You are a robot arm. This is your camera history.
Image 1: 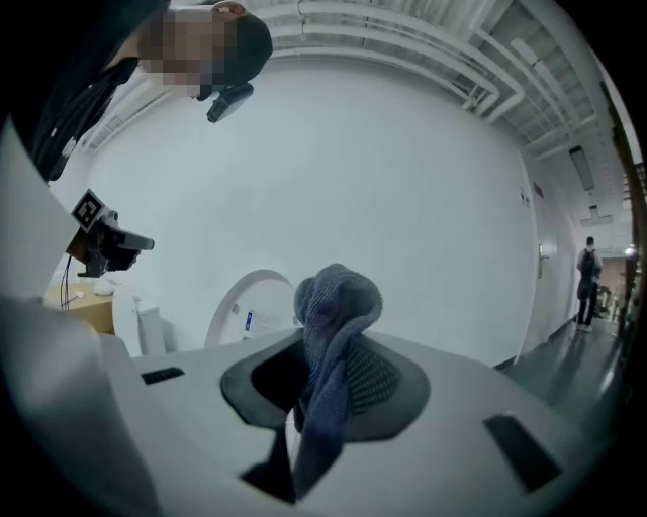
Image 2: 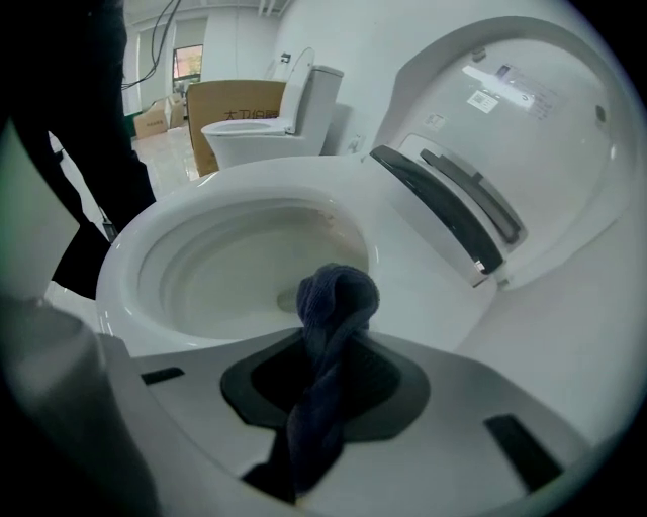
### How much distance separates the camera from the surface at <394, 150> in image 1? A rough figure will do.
667 mm

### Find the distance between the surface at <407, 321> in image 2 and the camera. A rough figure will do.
156 mm

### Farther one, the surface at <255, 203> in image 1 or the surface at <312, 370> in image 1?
The surface at <255, 203> in image 1

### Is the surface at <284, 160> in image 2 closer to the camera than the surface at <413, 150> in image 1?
Yes

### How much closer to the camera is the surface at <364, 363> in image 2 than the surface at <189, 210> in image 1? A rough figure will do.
557 mm

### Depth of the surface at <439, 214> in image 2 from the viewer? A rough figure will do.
182 mm

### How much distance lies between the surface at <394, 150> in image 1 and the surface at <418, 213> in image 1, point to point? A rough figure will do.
355 mm

